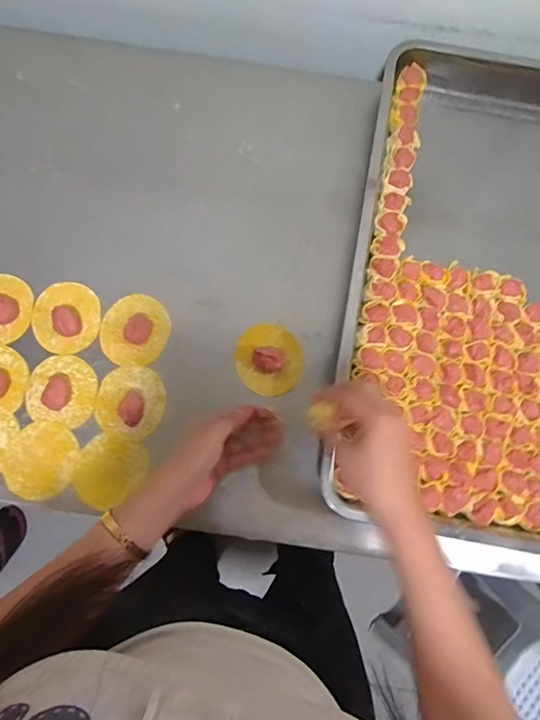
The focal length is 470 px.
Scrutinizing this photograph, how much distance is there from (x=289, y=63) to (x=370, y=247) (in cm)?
32.3

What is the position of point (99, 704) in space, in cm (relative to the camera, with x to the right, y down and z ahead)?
(-7.7, 15.4, 21.0)

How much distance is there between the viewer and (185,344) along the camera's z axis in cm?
55.6

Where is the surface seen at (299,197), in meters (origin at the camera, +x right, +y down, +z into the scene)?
(0.039, -0.210, 0.607)

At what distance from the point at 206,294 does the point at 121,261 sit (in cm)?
16.4

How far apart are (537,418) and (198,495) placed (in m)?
0.384

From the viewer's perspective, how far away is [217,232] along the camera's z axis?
59.0cm

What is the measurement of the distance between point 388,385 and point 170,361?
254 millimetres

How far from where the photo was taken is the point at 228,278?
0.574 meters

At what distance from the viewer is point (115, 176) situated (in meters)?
0.623

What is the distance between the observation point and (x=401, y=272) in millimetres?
557

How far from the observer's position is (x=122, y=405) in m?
0.533

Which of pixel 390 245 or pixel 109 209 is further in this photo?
pixel 109 209

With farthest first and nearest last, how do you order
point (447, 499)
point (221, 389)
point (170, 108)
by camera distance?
point (170, 108), point (221, 389), point (447, 499)

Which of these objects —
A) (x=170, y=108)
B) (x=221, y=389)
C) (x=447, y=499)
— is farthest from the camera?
(x=170, y=108)

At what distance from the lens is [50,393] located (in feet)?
1.718

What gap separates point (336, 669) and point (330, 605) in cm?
9.6

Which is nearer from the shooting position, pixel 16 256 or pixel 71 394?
pixel 71 394

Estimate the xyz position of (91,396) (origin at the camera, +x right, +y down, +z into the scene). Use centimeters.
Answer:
(-20.7, 4.3, 54.7)

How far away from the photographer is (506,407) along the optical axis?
1.737 feet

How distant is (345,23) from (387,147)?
0.692 feet

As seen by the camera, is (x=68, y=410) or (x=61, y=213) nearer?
(x=68, y=410)

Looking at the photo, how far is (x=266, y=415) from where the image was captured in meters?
0.499
